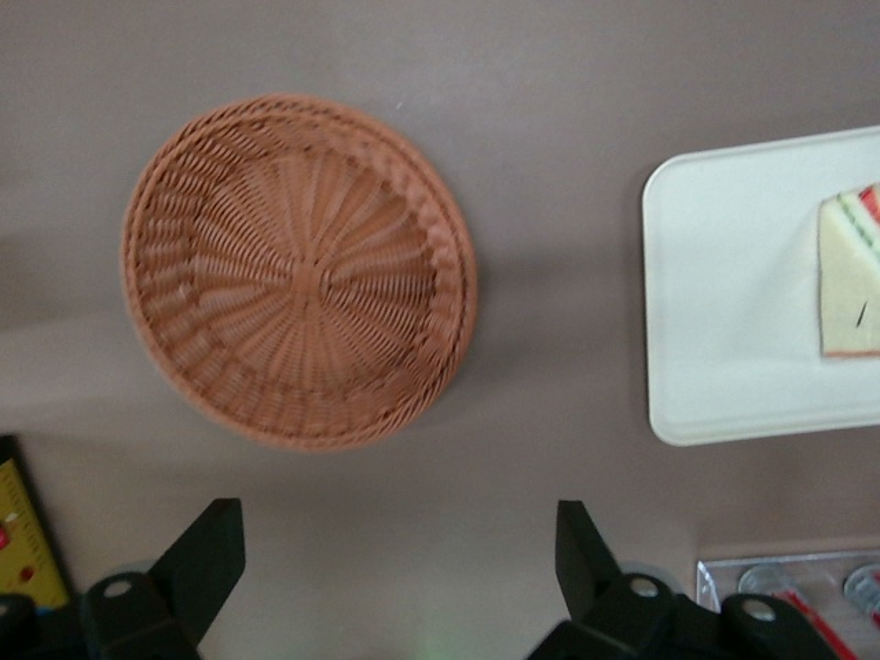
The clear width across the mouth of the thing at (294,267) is 27.5 cm.
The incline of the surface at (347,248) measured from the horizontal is 1 deg.
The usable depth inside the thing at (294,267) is 4.8 cm.
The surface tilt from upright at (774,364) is 90 deg.
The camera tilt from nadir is 18 deg.
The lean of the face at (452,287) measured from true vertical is 29 deg.
